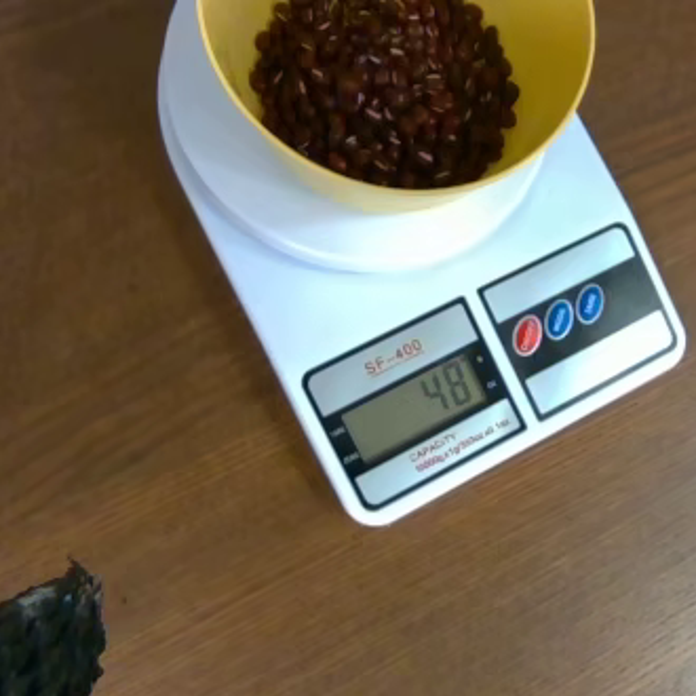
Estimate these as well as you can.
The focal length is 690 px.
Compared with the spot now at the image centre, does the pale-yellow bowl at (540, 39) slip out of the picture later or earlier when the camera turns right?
later

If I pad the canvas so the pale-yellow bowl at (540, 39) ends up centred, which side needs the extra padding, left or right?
right

